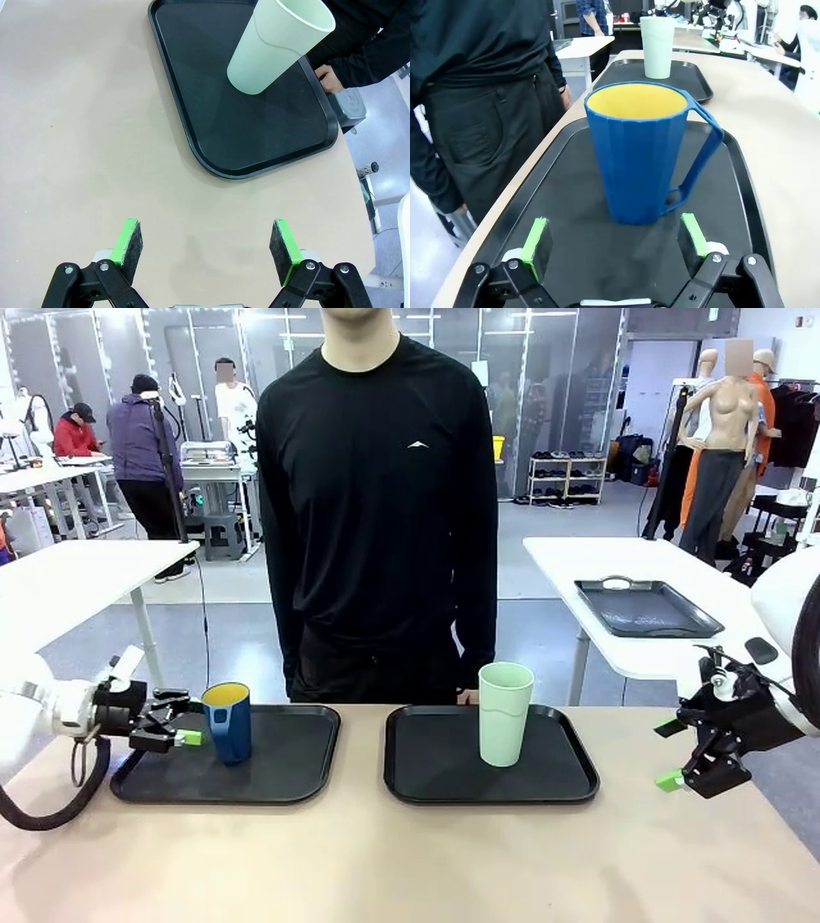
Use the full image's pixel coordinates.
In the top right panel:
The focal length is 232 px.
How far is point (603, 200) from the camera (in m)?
0.246
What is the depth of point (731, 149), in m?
0.302
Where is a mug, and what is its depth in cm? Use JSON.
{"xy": [644, 150], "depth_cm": 15.7}
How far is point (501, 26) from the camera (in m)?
0.297
